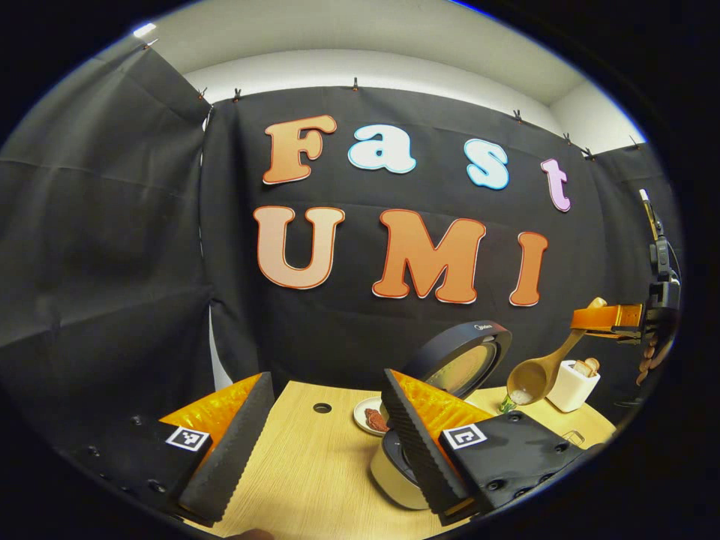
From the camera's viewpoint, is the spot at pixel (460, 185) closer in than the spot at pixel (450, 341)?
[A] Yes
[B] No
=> [B] No
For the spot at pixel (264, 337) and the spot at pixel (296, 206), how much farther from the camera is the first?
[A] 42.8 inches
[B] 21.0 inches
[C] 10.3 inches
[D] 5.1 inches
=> [D] 5.1 inches
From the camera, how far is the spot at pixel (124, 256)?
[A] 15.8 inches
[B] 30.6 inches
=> [A] 15.8 inches
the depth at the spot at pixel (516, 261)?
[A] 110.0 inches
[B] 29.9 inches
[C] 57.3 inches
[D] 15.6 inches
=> [B] 29.9 inches
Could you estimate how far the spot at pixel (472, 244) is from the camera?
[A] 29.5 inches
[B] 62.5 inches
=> [A] 29.5 inches
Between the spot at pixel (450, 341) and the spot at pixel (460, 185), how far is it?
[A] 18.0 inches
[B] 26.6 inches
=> [B] 26.6 inches
